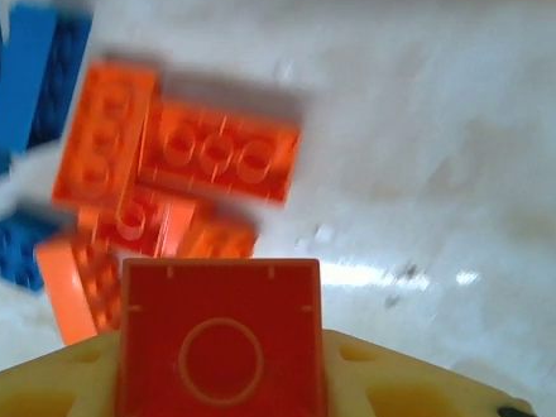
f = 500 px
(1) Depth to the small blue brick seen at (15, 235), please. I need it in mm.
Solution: It's about 241 millimeters away.
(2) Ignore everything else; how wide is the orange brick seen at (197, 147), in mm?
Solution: Roughly 32 millimeters.
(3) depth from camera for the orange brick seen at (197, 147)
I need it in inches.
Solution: That's 8.1 inches.
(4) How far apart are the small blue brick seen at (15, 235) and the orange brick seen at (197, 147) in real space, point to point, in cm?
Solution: Just about 10.4 centimeters.
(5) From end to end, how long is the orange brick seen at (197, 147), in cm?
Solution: Roughly 6.3 centimeters at its longest.
